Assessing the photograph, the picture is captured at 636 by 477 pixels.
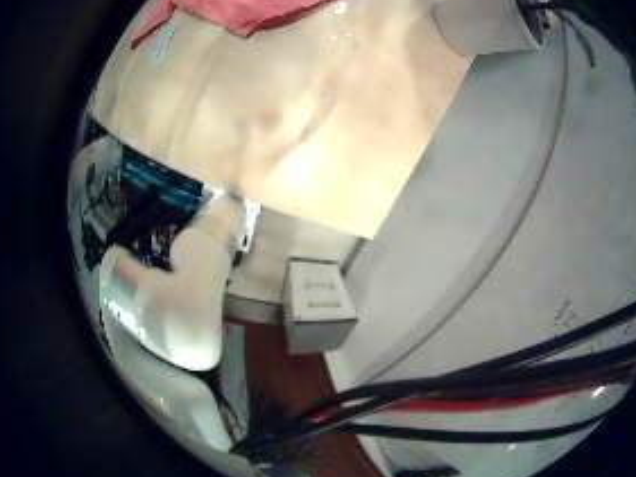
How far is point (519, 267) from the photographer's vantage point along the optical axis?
1.048 ft

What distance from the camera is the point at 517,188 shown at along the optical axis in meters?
0.321

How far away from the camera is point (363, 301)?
3.742ft

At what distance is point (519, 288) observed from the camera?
312 mm

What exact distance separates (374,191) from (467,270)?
0.559 metres

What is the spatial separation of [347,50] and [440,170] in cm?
78.6

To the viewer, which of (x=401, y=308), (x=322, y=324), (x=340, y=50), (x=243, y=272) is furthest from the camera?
(x=243, y=272)

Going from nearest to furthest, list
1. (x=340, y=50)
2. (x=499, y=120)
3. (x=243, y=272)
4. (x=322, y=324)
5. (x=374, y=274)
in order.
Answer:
(x=340, y=50)
(x=499, y=120)
(x=322, y=324)
(x=374, y=274)
(x=243, y=272)

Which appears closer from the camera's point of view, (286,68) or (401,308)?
(286,68)

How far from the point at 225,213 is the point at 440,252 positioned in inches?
31.86

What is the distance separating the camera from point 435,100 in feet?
0.761

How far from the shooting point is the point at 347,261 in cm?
142.6

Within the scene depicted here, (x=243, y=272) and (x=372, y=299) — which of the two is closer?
(x=372, y=299)

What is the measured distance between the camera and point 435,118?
0.259 meters

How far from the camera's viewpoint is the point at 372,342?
3.242ft

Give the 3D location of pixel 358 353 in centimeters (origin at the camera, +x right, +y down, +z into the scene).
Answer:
(22.6, 82.5, 108.9)

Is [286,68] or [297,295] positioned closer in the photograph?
[286,68]

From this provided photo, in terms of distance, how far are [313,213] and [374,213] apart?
14.7 centimetres

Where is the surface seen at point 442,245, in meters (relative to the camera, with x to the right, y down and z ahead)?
(0.559, 0.055, 0.646)

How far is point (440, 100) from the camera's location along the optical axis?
0.231 m

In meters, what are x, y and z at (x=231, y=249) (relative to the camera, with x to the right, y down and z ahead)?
(-0.137, 0.021, 0.272)

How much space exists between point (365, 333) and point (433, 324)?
525 millimetres

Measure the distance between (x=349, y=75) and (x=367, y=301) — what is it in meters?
1.170
